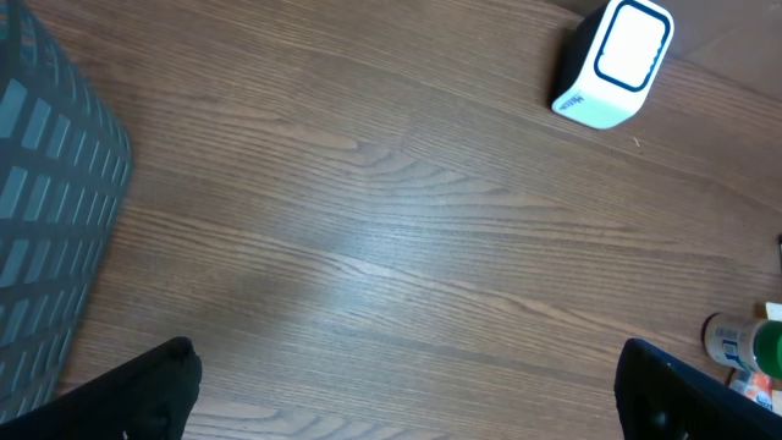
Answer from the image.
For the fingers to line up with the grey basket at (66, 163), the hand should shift 19.5 cm left.
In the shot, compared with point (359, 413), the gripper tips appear higher.
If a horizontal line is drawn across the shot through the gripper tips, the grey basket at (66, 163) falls above it.
